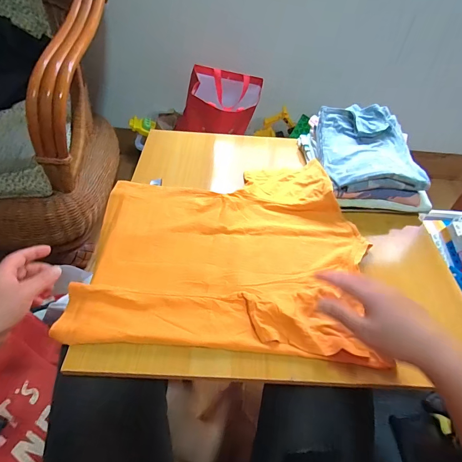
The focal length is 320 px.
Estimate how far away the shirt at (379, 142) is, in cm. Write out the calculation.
Edge pixels: (320, 108), (429, 188)
Actual size ≈ 28.4 cm
Size in the image = √((429 − 320)² + (188 − 108)²) = 135 px
Distance = focal length × actual size ÷ size in the image = 320 × 28.4 ÷ 135 = 67.3 cm
